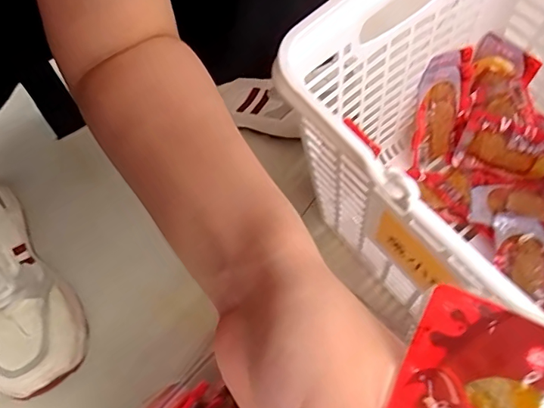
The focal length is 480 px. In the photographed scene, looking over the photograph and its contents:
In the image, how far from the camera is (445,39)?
1.557 feet

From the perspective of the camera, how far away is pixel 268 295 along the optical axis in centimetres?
15.8

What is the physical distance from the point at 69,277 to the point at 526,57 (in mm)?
526

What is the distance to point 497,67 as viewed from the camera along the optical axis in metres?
0.51

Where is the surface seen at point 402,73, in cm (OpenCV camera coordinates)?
(12.9, -12.9, 47.0)

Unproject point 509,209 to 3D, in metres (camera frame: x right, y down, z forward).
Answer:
(0.248, 0.006, 0.493)

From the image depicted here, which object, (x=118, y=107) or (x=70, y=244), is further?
(x=70, y=244)

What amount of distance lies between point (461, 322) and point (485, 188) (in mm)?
415

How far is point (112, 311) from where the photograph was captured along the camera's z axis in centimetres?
51.6

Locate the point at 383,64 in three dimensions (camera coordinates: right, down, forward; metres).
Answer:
(0.103, -0.128, 0.438)

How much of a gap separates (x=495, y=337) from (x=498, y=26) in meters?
0.44

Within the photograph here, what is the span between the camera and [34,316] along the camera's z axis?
1.432ft

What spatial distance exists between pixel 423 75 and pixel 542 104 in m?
0.13

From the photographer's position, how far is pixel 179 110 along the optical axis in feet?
0.83

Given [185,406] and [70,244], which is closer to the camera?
[185,406]

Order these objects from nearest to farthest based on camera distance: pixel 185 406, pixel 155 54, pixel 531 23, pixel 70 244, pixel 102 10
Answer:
pixel 102 10 → pixel 155 54 → pixel 185 406 → pixel 531 23 → pixel 70 244

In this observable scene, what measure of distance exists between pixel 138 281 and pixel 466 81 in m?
0.42

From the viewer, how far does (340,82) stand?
1.323 feet

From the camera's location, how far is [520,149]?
50.2cm

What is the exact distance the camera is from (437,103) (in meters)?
0.52

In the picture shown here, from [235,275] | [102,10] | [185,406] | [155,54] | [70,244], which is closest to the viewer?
[235,275]

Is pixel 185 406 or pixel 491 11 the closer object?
pixel 185 406

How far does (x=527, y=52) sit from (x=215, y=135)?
390 mm
